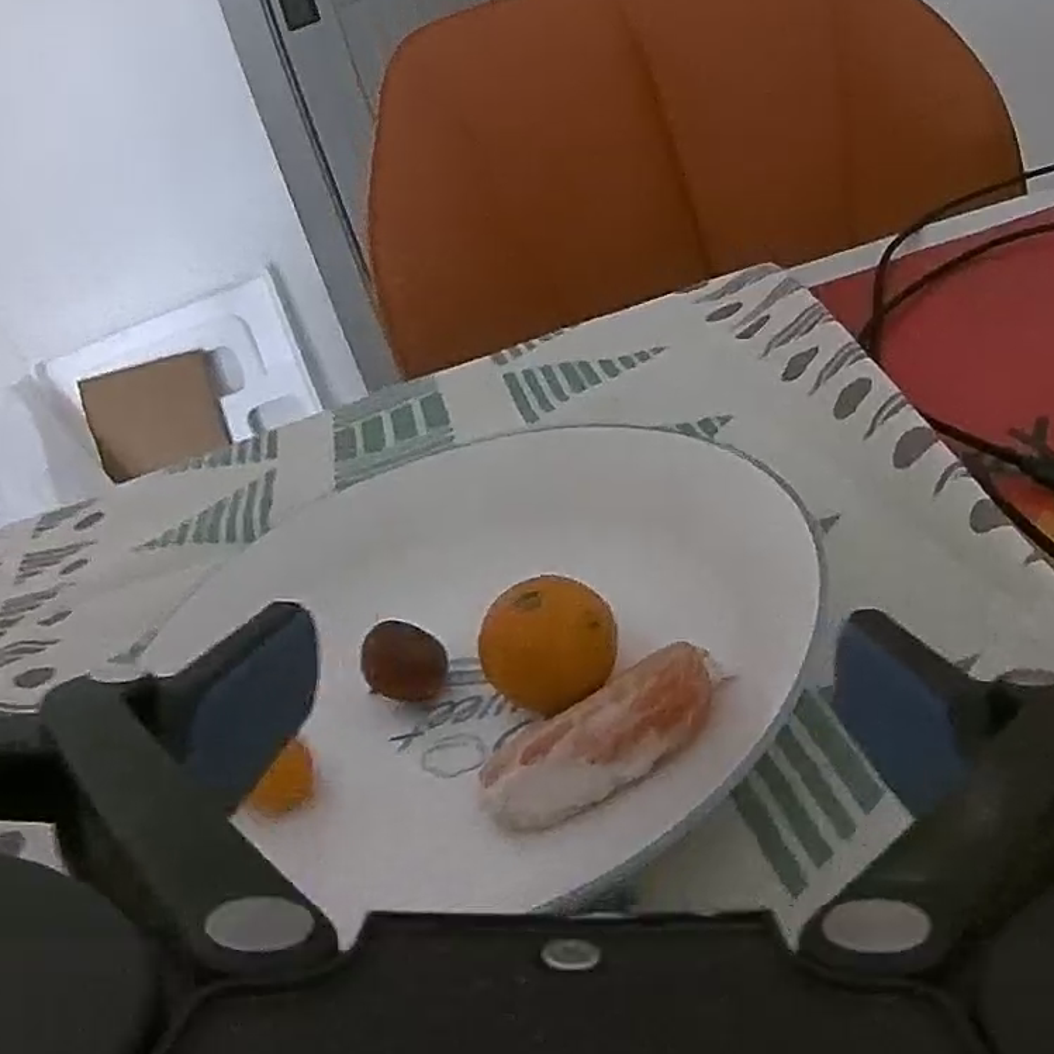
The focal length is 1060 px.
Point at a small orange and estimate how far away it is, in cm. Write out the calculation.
Position in the image: (552, 632)
Opposite edges: (500, 691), (598, 594)
Span in the image = sqrt((598 - 500)^2 + (691 - 594)^2) = 138 px
True span ≈ 3.8 cm
Depth = focal length * true span / span in the image = 1060 * 3.8 / 138 = 29.2 cm
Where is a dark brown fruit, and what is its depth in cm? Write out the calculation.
Position in the image: (403, 663)
Opposite edges: (362, 662), (448, 662)
Span in the image = 448 - 362 = 86 px
True span ≈ 2.5 cm
Depth = focal length * true span / span in the image = 1060 * 2.5 / 86 = 30.8 cm
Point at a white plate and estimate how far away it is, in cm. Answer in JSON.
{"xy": [700, 549], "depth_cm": 30.3}
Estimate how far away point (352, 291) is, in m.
1.759
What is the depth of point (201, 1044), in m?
0.045
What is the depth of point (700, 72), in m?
0.784
